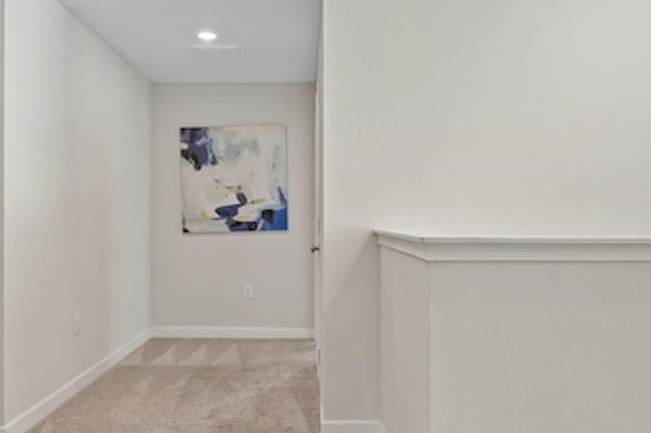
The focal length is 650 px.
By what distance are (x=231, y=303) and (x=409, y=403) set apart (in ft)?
12.0

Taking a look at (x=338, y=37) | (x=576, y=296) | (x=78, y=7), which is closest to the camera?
(x=576, y=296)

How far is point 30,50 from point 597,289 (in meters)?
2.78

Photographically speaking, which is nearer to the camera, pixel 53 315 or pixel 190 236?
pixel 53 315

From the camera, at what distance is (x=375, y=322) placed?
3.10m

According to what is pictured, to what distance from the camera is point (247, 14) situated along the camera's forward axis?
3.85 m

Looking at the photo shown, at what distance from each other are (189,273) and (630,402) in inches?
172

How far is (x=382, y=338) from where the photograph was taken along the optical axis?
2.99 meters

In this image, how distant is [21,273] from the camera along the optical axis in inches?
121

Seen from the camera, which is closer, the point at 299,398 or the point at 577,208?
the point at 577,208

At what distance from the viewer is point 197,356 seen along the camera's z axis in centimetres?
488

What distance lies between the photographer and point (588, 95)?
10.3 feet

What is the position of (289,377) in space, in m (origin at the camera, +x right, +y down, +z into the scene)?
(-0.24, 1.04, 4.24)

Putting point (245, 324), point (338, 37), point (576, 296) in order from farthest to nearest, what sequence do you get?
point (245, 324) → point (338, 37) → point (576, 296)

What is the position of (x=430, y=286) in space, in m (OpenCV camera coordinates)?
(0.30, 0.20, 1.93)

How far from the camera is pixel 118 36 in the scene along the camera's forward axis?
14.0 feet

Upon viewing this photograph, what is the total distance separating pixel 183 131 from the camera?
5.73 meters

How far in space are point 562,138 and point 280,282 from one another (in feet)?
10.4

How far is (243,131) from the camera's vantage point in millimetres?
5711

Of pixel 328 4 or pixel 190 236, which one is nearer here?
pixel 328 4

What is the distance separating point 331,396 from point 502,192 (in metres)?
1.25

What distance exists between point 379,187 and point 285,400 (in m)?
1.40

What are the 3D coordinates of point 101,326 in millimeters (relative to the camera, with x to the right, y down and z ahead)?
(-1498, 733, 4303)
